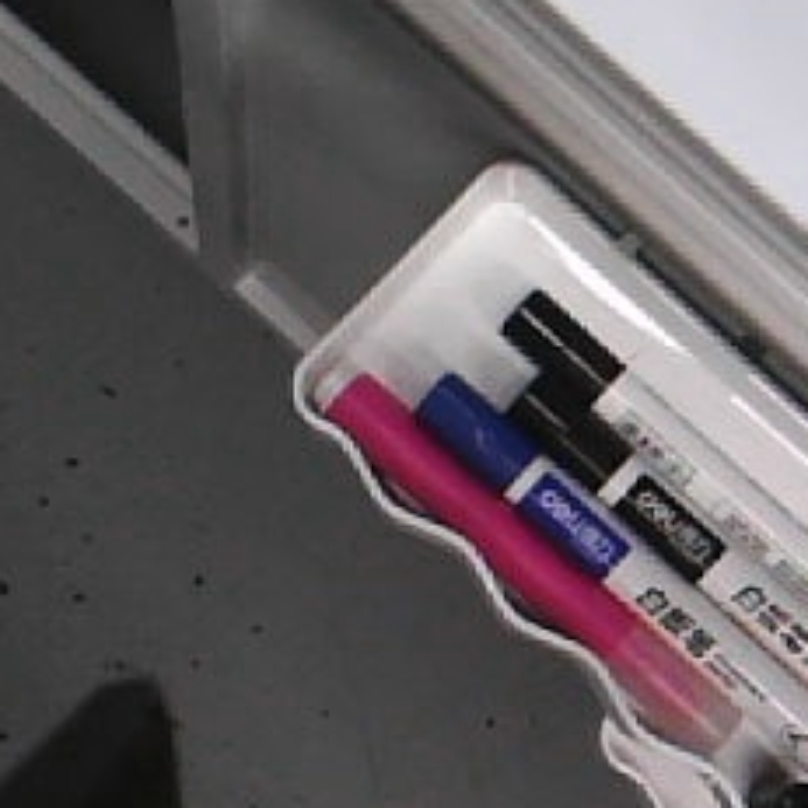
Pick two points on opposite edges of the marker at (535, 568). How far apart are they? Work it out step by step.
Actual size ≈ 12.6 cm
Edges: (344, 390), (722, 743)
Size in the image = √((722 - 344)² + (743 - 390)²) = 517 px
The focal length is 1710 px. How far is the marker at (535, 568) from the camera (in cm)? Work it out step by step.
Distance = focal length · actual size / size in the image = 1710 · 12.6 / 517 = 41.7 cm
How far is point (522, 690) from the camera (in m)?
1.06
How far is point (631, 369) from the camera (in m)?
0.43
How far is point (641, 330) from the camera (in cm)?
42.9
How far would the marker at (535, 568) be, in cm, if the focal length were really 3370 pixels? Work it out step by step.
Distance = focal length · actual size / size in the image = 3370 · 12.6 / 517 = 82.1 cm
